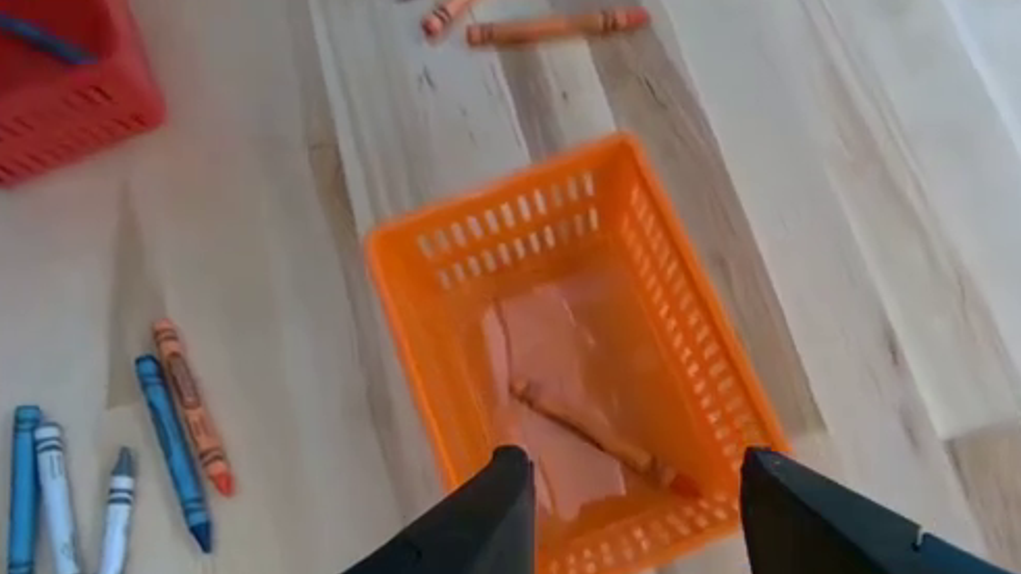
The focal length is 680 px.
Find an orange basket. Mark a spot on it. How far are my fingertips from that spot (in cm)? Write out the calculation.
Where the fingertips would meet: at (651, 475), depth ≈ 10.9 cm
Orange basket: at (435, 267), depth ≈ 28.0 cm
Forward = object depth - fingertip depth = 28.0 - 10.9 = 17.1 cm
Right of the fingertips ≈ -7.3 cm
Down from the fingertips ≈ -5.7 cm
Total distance = √(forward² + right² + down²) = √(17.1² + (-7.3)² + (-5.7)²) = 19.4 cm
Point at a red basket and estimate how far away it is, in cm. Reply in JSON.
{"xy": [50, 113], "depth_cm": 29.1}
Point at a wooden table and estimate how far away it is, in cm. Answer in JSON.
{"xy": [884, 215], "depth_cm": 31.0}
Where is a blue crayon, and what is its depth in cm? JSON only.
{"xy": [44, 40], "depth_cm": 34.3}
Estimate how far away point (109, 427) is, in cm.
29.7
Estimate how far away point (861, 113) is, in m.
0.323
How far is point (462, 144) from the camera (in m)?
0.327
